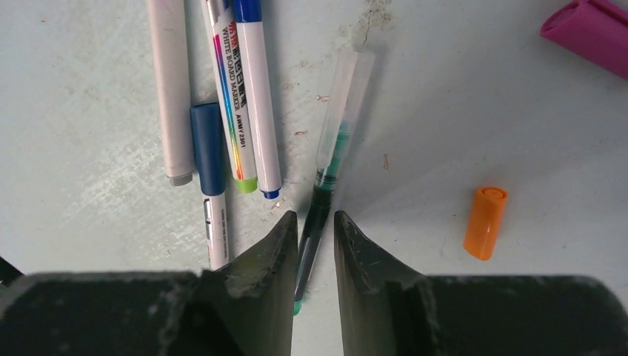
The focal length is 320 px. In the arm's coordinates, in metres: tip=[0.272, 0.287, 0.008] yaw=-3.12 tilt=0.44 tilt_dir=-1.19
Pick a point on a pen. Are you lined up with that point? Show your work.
Pen: at (354, 67)
Going straight down, the gripper lands at: (315, 216)
Offset right in the image ~ 0.016 m
Offset up in the image ~ 0.067 m
Image right, in the arm's axes = (cos(yaw), sin(yaw)) = (cos(-3.12), sin(-3.12)) = (-1.000, -0.022)
Image up, in the arm's axes = (-sin(yaw), cos(yaw)) = (0.022, -1.000)
Move = offset right * image right + offset up * image up = 0.016 * (-1.000, -0.022) + 0.067 * (0.022, -1.000) = (-0.015, -0.067) m
New position = tip + move = (0.272, 0.287) + (-0.015, -0.067) = (0.257, 0.220) m
Length of the move = sqrt((-0.015)**2 + (-0.067)**2) = 0.069 m
Lined up (within 0.02 m)? 0.069 >= 0.02, so no
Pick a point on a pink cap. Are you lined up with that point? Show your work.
Pink cap: at (587, 27)
Going straight down, the gripper lands at: (315, 216)
Offset right in the image ~ 0.085 m
Offset up in the image ~ 0.079 m
Image right, in the arm's axes = (cos(yaw), sin(yaw)) = (cos(-3.12), sin(-3.12)) = (-1.000, -0.022)
Image up, in the arm's axes = (-sin(yaw), cos(yaw)) = (0.022, -1.000)
Move = offset right * image right + offset up * image up = 0.085 * (-1.000, -0.022) + 0.079 * (0.022, -1.000) = (-0.083, -0.081) m
New position = tip + move = (0.272, 0.287) + (-0.083, -0.081) = (0.189, 0.206) m
Length of the move = sqrt((-0.083)**2 + (-0.081)**2) = 0.116 m
Lined up (within 0.02 m)? 0.116 >= 0.02, so no
